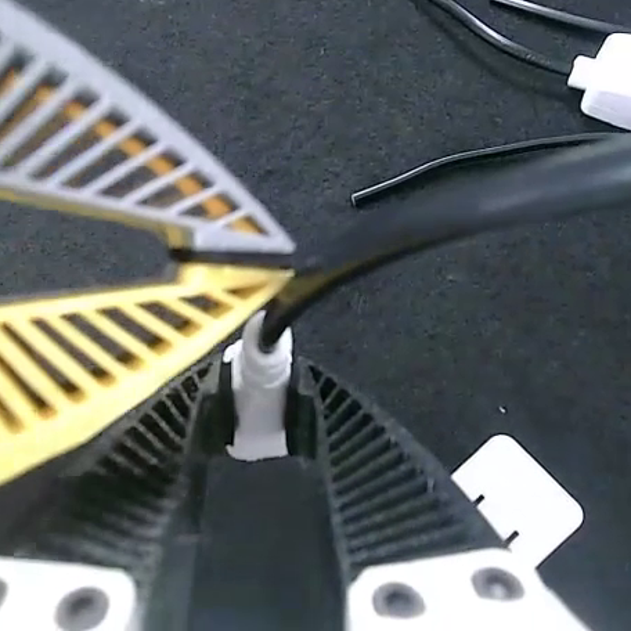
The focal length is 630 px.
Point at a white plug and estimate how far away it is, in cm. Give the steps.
Pixel: (260, 374)
Edges: (233, 386), (287, 386)
Size in pixels = 287 − 233 = 54 px
Real size ≈ 1.1 cm
Depth = focal length × real size ÷ size in pixels = 630 × 1.1 ÷ 54 = 12.8 cm
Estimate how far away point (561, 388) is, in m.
0.198
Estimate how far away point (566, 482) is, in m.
0.187
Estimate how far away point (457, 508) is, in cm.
8.8
